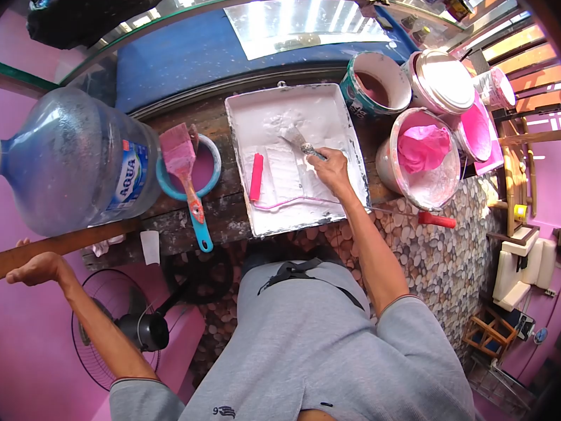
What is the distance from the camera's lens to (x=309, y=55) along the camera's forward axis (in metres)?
0.472

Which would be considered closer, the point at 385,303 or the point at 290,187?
the point at 385,303

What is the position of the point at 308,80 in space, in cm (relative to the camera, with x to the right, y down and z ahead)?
(8.4, -36.4, 52.8)

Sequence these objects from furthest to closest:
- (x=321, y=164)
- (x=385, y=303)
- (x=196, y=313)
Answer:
1. (x=196, y=313)
2. (x=321, y=164)
3. (x=385, y=303)

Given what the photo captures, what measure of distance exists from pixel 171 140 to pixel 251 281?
374mm

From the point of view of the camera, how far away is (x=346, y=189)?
38.5 centimetres

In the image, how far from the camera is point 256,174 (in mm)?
481

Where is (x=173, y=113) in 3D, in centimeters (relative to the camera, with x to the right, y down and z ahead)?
(-29.1, -27.1, 50.4)

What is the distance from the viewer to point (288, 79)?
510 millimetres

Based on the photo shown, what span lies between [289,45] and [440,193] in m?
0.799

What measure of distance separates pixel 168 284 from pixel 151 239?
0.929 meters

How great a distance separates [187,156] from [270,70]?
0.317 metres

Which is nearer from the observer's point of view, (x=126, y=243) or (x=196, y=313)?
(x=126, y=243)

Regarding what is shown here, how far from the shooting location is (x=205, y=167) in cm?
47.3

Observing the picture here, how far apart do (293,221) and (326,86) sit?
0.356 meters

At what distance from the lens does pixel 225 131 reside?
1.736 feet

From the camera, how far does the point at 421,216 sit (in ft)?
1.612

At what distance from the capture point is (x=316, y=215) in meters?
0.503

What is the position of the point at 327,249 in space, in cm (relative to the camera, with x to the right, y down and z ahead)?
(16.5, 13.7, 74.6)

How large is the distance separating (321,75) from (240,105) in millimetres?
246

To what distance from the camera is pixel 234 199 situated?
0.544 m

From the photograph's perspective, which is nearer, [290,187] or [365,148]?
[290,187]

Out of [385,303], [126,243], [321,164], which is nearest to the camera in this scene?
[385,303]
